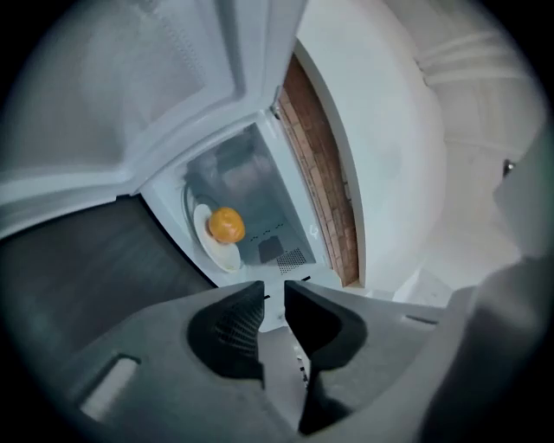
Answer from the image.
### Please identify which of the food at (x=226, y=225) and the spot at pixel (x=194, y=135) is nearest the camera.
The spot at pixel (x=194, y=135).

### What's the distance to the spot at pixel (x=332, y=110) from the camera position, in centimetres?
50.9 centimetres.

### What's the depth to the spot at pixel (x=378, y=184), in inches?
26.8 inches.

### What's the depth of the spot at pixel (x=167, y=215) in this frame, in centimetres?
18.0 centimetres.

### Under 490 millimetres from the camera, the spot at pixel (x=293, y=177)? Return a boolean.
True

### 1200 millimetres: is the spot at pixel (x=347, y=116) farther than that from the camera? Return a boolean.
False

